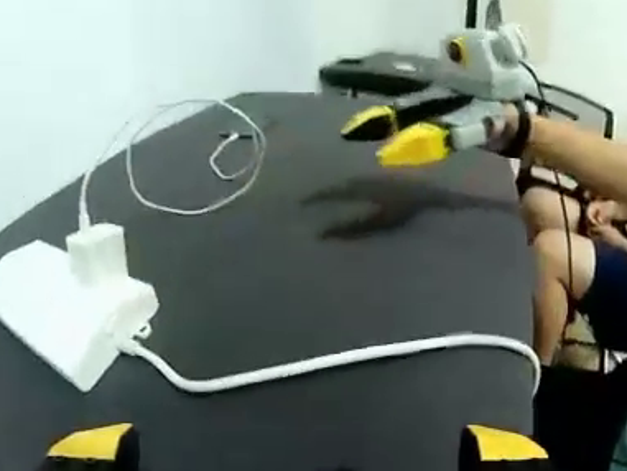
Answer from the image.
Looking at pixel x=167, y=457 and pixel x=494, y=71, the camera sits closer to pixel x=167, y=457.
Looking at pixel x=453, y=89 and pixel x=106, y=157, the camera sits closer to pixel x=453, y=89.
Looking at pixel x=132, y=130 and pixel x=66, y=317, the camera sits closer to pixel x=66, y=317.
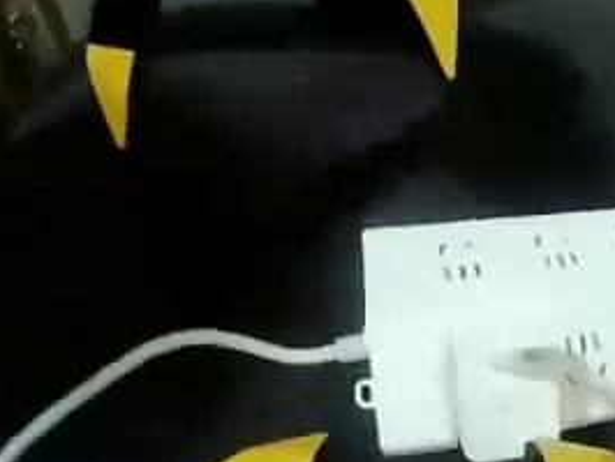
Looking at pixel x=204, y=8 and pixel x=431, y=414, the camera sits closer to pixel x=431, y=414.
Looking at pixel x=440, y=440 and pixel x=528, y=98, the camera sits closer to pixel x=440, y=440.
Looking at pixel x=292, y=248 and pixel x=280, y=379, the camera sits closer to pixel x=280, y=379.
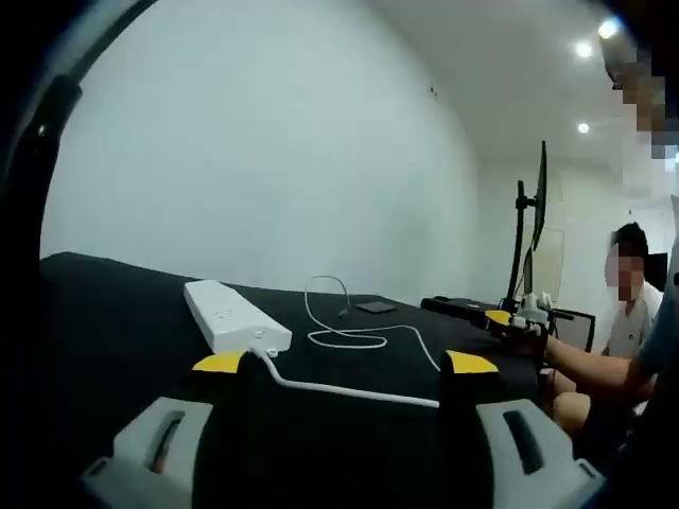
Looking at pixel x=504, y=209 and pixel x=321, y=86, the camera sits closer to pixel x=321, y=86.
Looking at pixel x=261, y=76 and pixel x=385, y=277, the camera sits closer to pixel x=261, y=76.
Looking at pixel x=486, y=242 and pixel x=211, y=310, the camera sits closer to pixel x=211, y=310.
